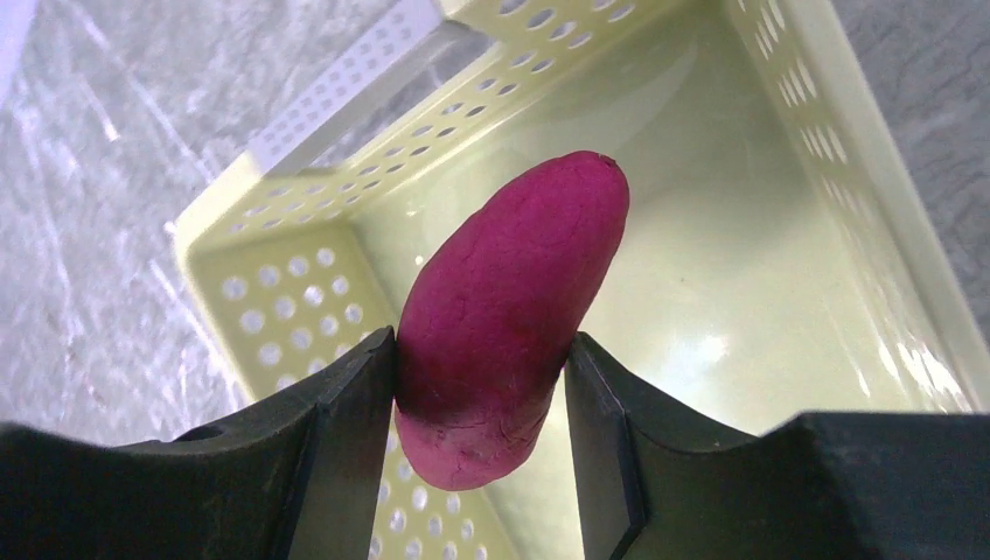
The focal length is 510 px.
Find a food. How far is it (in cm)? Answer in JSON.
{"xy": [507, 285], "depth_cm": 11.9}
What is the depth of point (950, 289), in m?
0.09
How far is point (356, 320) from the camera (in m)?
0.24
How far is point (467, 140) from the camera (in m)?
0.21
